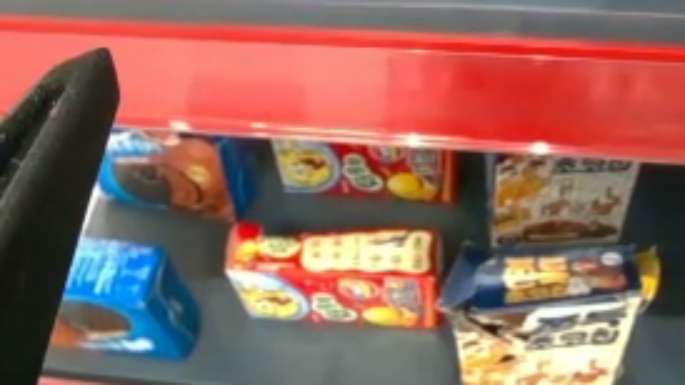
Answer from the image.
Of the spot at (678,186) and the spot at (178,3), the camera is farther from the spot at (678,186).
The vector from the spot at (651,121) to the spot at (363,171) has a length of 16.0 in.
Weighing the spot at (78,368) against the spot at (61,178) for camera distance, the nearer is the spot at (61,178).
